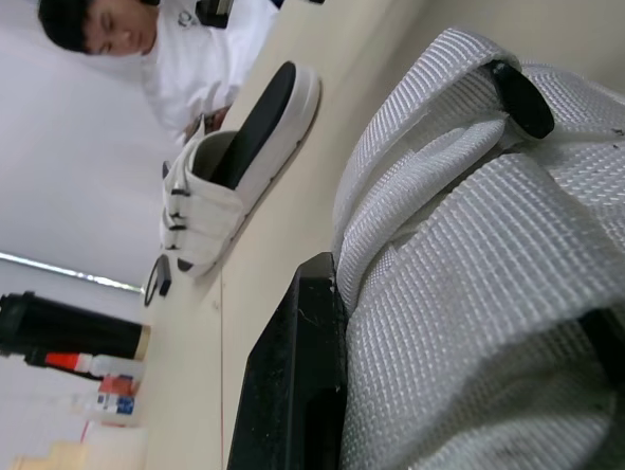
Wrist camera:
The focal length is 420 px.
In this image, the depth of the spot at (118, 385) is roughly 20.8 in.
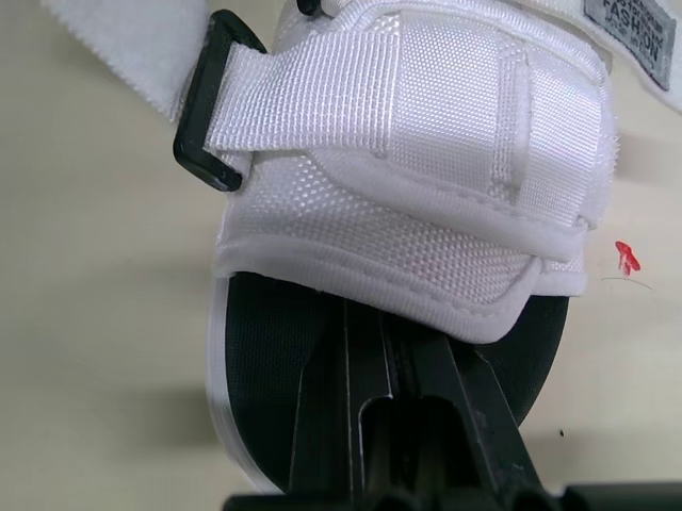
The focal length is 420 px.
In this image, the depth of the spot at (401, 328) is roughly 2.7 in.
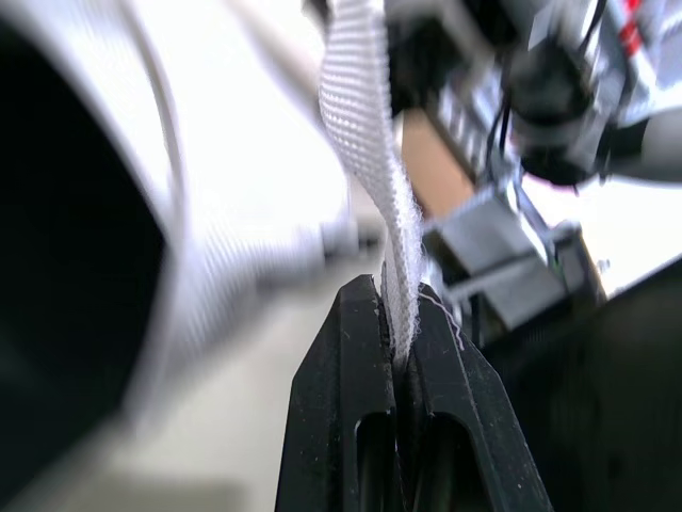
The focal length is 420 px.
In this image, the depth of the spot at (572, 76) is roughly 10.3 in.
